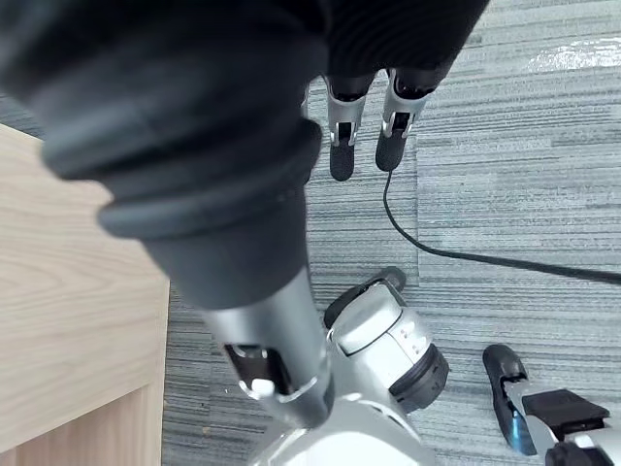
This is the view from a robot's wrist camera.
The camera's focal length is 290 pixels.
Please report the distance between the lens and point <178, 306>.
=> approx. 71.5 cm
What's the distance to point <542, 419> from the camera position?
=> approx. 33.8 cm
which is nearer, point <390, 369> or point <489, 250>
=> point <390, 369>
How much extra distance from the camera does point <463, 90> have compared with point <218, 212>?
=> approx. 55.5 cm
